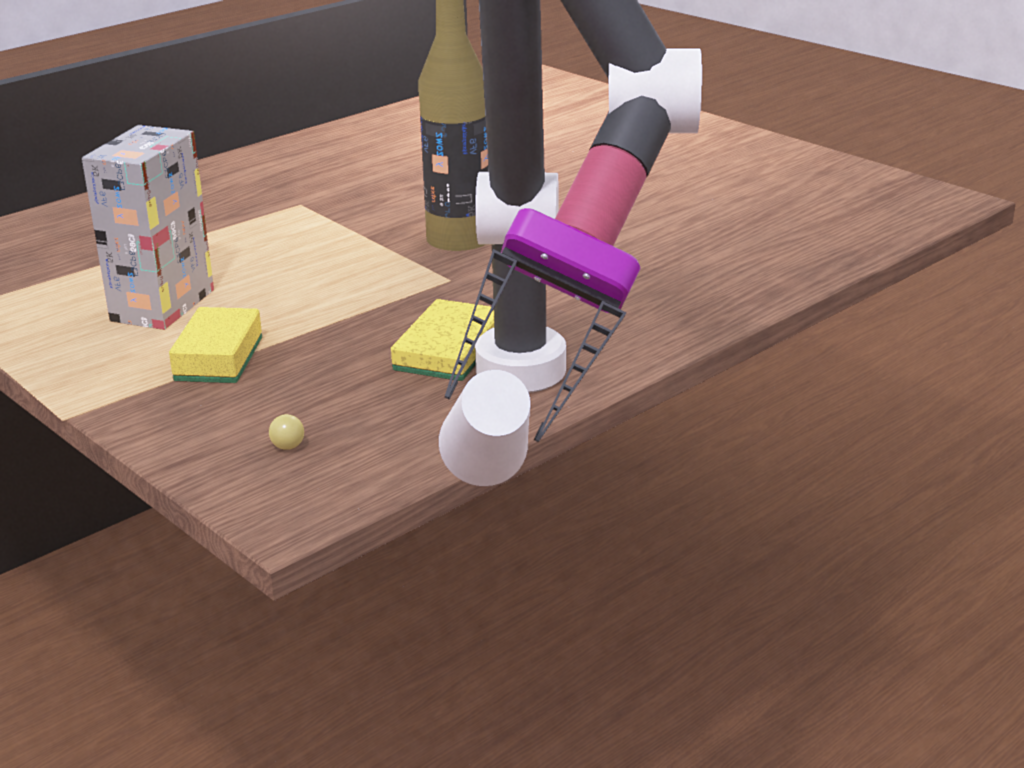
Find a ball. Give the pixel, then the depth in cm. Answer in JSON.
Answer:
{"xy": [286, 432], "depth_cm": 127.1}

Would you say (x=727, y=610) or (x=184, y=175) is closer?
(x=184, y=175)

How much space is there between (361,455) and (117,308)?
1.254 ft

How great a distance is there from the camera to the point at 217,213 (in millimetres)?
1776

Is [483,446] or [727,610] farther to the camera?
[727,610]

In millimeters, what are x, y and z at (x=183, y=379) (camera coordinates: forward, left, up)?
(1399, 313, 4)

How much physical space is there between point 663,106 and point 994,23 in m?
3.274

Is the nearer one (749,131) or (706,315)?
(706,315)

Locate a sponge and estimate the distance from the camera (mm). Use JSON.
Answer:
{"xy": [439, 340], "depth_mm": 1412}

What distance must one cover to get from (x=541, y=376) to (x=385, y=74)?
3.629ft

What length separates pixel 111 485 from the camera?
2.244 m

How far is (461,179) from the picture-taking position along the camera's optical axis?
1.622 metres

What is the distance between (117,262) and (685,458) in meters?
1.180

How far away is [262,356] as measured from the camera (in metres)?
1.446

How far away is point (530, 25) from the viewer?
1173mm

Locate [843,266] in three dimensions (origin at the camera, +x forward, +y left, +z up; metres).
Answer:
(1.605, -0.362, 0.128)

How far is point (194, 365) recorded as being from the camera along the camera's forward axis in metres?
1.391

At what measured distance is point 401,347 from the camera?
1401 millimetres

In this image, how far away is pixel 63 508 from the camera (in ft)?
7.212
